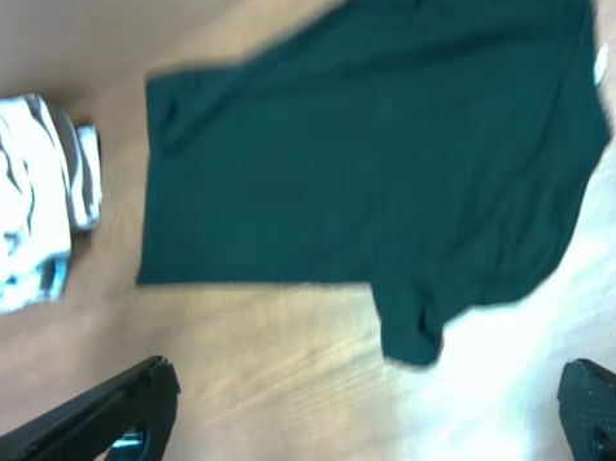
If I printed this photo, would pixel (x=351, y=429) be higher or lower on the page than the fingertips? lower
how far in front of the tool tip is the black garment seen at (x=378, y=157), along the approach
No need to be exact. approx. 426 millimetres
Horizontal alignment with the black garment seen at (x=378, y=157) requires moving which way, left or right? right
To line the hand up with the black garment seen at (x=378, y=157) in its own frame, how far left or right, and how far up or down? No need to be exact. 10 millimetres right; 64 millimetres down
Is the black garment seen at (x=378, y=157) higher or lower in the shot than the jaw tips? higher
